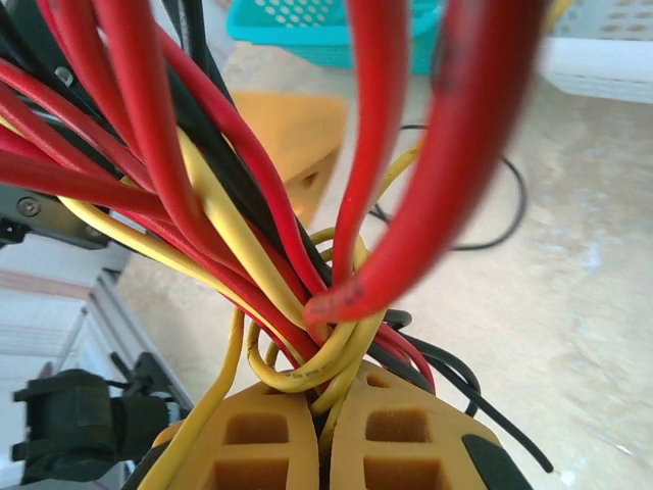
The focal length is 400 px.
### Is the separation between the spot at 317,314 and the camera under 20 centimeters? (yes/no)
yes

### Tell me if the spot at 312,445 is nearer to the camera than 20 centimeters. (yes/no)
yes

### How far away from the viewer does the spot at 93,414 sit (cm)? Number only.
35.9

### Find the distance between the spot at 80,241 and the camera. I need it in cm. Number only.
13.0

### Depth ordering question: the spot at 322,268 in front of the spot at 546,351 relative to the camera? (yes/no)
yes

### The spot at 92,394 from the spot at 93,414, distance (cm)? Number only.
1.9

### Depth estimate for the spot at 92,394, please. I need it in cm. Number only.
36.8

